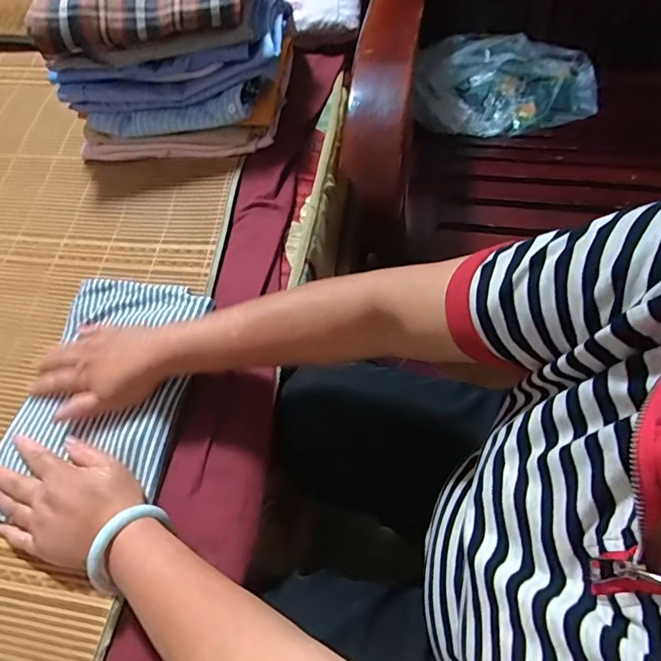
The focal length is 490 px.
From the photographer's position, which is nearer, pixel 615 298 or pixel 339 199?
pixel 615 298

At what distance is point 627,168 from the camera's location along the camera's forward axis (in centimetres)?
75.6

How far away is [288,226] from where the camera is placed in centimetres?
62.1

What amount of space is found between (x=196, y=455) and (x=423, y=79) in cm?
69.7

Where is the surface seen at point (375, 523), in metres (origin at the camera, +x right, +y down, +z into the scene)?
(0.053, 0.226, 0.568)

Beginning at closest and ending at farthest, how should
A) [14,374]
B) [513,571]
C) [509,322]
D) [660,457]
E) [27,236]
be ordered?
[660,457]
[513,571]
[509,322]
[14,374]
[27,236]

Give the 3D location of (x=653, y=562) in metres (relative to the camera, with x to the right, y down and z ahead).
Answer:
(0.148, 0.106, 0.223)

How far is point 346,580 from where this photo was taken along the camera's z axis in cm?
51.9

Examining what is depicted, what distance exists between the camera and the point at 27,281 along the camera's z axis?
0.622m

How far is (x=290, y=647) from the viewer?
0.317m

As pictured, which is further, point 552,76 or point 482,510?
point 552,76

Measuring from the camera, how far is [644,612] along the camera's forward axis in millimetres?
220

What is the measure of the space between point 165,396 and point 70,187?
0.397 metres

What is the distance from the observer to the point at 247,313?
447mm

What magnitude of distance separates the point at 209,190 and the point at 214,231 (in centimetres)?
7.0

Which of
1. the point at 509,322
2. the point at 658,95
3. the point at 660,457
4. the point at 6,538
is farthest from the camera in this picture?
the point at 658,95

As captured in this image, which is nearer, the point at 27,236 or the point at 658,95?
the point at 27,236

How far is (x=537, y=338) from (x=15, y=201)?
28.41 inches

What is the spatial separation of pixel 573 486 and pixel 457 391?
27.0cm

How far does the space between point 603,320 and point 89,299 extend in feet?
1.718

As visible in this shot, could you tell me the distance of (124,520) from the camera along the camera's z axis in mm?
412

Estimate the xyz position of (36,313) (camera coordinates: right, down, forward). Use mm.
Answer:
(-360, -21, 595)

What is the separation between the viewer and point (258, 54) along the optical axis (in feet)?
1.940
